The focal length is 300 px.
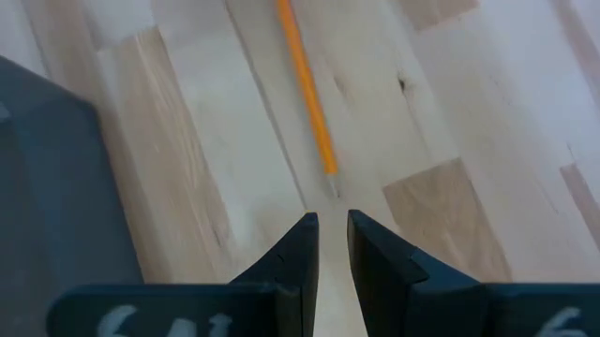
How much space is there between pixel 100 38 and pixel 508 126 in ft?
0.82

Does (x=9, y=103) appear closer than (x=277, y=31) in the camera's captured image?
Yes

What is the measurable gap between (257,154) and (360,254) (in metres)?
0.10

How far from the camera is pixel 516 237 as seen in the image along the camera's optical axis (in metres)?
0.16

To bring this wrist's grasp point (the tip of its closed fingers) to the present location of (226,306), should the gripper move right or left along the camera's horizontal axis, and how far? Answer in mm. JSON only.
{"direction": "left", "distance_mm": 19}

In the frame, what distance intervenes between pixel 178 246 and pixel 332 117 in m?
0.12

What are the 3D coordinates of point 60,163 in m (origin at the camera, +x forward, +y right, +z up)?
(0.150, -0.121, 0.004)

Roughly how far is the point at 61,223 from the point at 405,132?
0.18m

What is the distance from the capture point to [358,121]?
0.17 meters

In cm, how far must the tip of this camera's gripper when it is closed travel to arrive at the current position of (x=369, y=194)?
6.4

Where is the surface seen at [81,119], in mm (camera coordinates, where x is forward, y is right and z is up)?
(175, -129, 31)

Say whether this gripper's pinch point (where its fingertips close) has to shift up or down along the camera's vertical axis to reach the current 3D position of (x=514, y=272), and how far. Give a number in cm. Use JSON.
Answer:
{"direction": "down", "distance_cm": 3.3}

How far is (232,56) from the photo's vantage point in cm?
18.2

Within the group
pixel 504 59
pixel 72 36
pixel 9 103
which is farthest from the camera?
pixel 72 36

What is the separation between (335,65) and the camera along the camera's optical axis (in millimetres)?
176

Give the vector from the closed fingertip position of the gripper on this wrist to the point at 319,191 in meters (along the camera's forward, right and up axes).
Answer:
(0.061, -0.001, 0.008)

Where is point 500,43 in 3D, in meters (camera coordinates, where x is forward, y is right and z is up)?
(0.167, 0.109, 0.071)

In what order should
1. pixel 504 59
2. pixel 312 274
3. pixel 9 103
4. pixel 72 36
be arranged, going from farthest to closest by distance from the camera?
pixel 72 36 → pixel 504 59 → pixel 9 103 → pixel 312 274

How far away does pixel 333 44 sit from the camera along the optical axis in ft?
0.58

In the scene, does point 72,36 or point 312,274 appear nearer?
point 312,274

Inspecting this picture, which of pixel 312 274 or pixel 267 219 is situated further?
pixel 267 219

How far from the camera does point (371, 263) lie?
0.257 ft

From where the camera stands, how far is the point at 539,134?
0.16 metres

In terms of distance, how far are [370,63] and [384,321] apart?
5.62 inches

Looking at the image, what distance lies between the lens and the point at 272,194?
0.17 metres

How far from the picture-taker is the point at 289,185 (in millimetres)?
173

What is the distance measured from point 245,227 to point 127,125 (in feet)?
0.32
